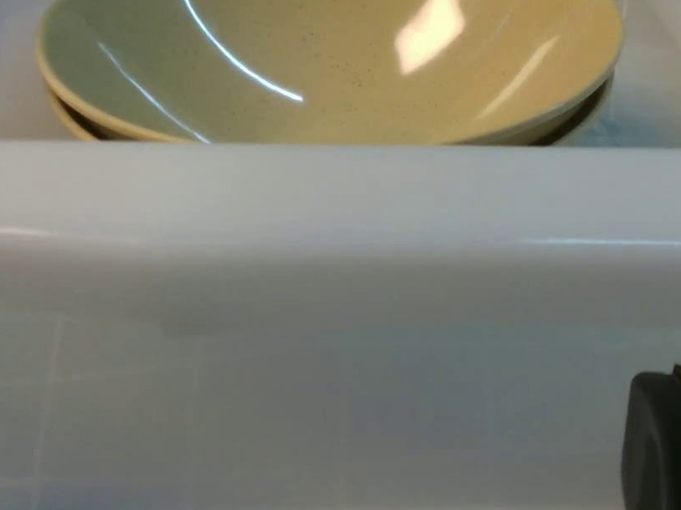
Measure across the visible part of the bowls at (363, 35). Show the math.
Real size ≈ 21.6 cm
Edges: (39, 35), (621, 35)
Size in pixels = 621 - 39 = 582 px
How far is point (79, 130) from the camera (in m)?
0.251
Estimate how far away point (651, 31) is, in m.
0.537
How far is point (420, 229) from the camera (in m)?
0.131
